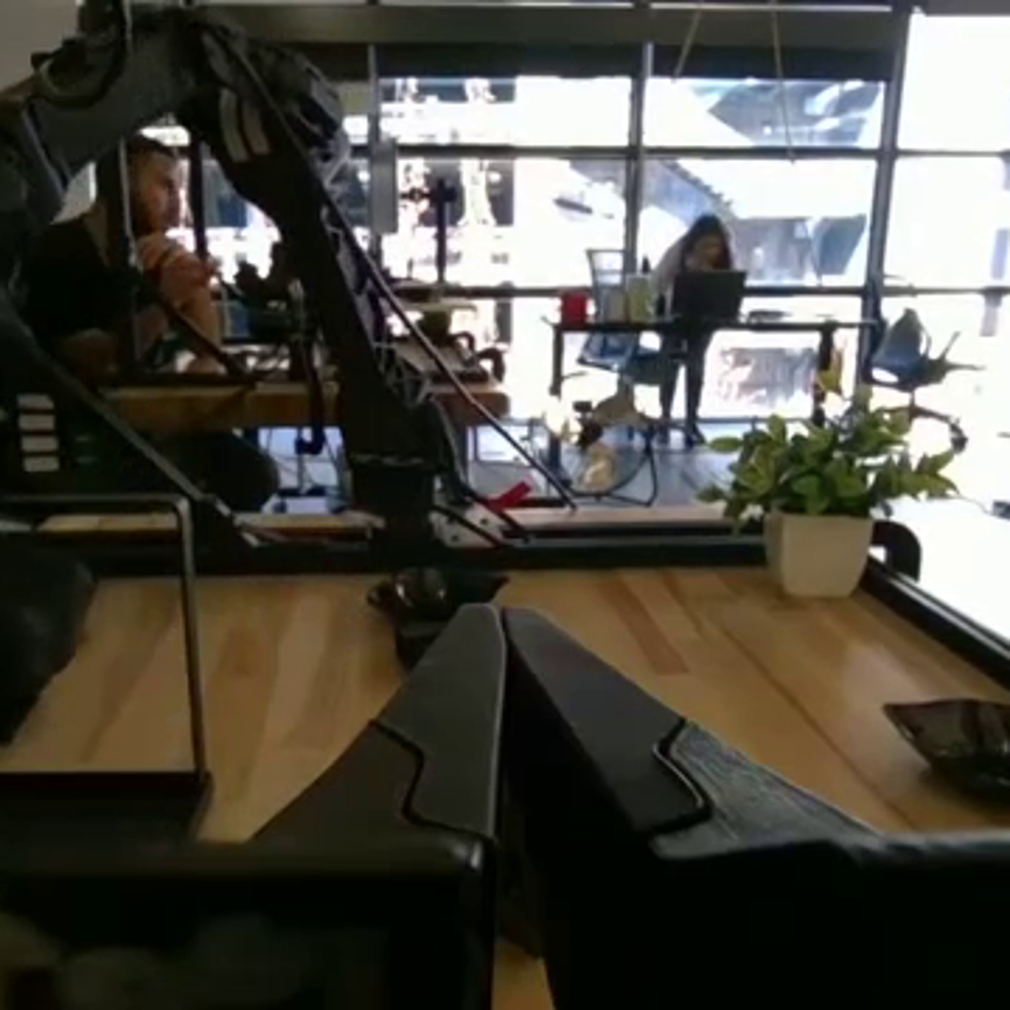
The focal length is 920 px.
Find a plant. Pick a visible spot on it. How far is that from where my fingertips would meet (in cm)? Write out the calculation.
Where the fingertips would meet: pixel (521, 656), depth: about 10.9 cm
Plant: pixel (837, 467), depth: about 66.7 cm
Ahead = object depth - fingertip depth = 66.7 - 10.9 = 55.8 cm
Right of the fingertips: about 28.6 cm
Down from the fingertips: about -4.3 cm
Straight-line distance = sqrt(ahead^2 + right^2 + down^2) = sqrt(55.8^2 + 28.6^2 + (-4.3)^2) = 62.8 cm
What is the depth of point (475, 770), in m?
0.07
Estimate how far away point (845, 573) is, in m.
0.70
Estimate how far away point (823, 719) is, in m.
0.52
